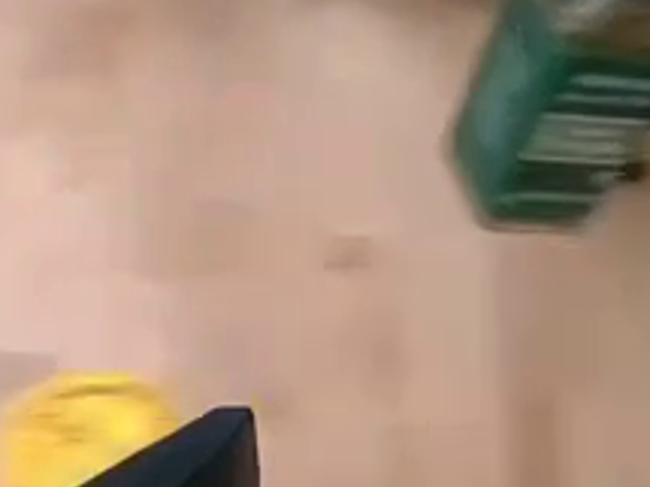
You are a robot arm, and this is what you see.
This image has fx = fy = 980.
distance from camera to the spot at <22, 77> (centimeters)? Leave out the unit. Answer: 49.7
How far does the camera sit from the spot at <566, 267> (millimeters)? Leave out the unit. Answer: 467
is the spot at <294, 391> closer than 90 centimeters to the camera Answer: Yep.
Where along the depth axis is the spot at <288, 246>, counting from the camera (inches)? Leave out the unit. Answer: 17.8
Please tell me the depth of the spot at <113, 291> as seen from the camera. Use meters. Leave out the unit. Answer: 0.425
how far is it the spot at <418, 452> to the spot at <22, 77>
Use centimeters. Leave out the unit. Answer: 26.7
